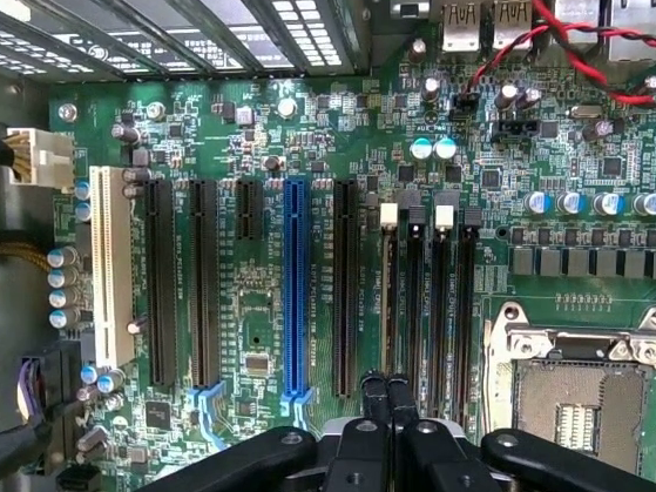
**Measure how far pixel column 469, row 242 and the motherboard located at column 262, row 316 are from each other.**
3.7 in

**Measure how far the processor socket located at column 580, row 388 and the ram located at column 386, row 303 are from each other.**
3.3 in

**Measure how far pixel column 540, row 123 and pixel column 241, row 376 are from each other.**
6.3 in

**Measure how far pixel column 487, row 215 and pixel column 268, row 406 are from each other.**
4.9 in

